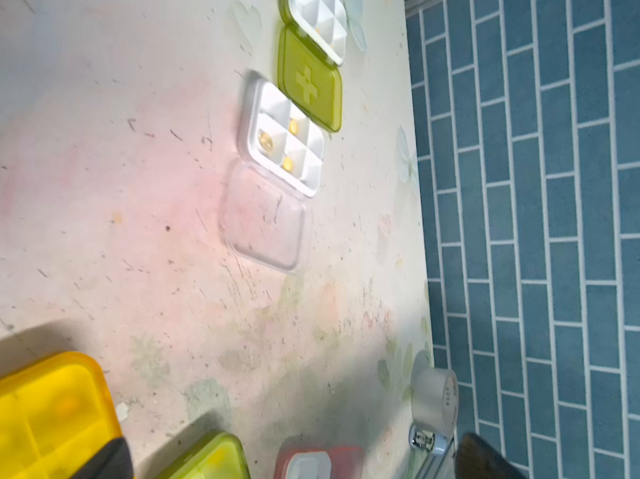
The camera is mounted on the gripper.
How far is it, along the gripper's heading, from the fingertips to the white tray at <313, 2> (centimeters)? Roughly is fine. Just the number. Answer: 34
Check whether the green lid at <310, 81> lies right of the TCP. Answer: Yes.
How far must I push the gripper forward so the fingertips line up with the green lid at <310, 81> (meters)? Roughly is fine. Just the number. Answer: 0.32
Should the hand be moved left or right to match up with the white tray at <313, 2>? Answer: right
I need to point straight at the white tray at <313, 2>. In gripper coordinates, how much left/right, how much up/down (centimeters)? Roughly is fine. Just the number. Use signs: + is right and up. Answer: 2, 13
